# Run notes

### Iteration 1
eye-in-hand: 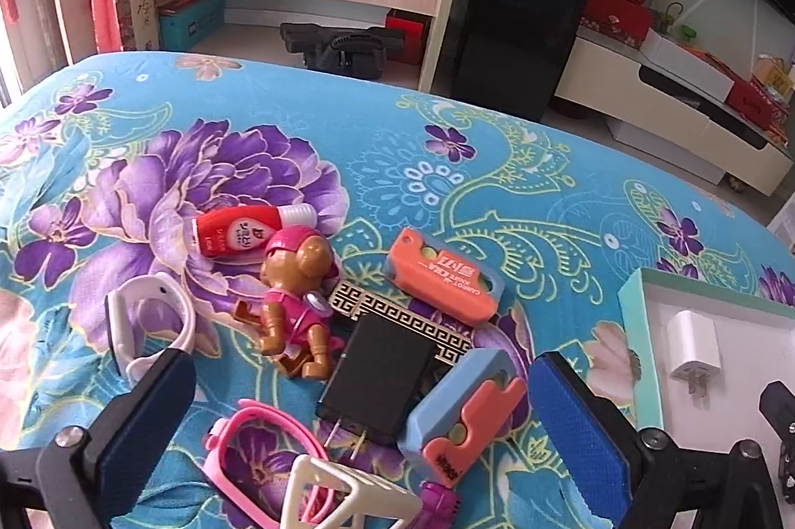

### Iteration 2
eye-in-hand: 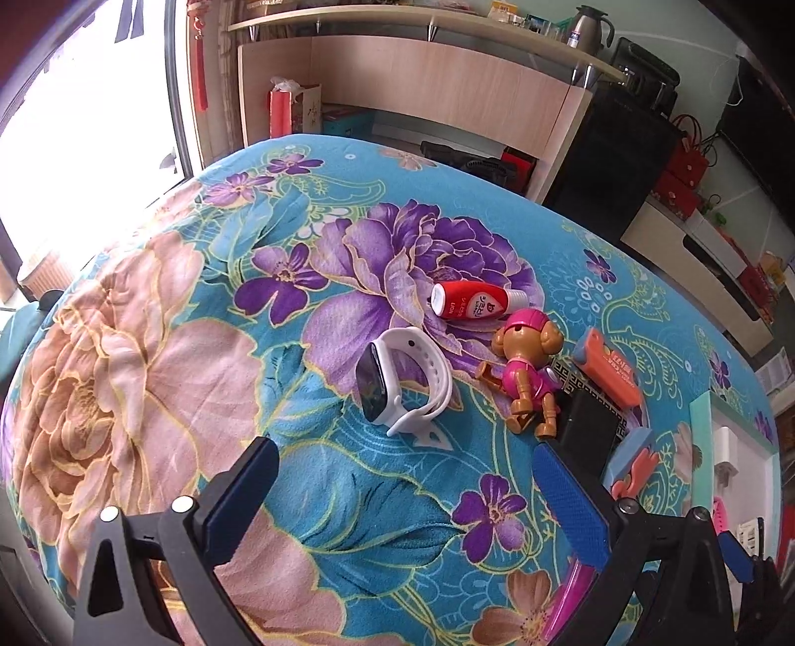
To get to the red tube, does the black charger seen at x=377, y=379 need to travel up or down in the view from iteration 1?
up
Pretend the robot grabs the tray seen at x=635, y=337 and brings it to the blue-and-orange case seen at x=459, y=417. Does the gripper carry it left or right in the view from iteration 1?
left
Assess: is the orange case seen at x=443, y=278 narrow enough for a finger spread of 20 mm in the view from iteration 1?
No.
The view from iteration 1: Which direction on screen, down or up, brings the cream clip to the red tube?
up
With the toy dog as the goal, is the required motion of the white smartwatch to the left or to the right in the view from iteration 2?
right
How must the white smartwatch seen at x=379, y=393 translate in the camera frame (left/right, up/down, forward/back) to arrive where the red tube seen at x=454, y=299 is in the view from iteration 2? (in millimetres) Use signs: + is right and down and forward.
44, -54, 52
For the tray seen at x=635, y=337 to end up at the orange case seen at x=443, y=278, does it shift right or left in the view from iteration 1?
left
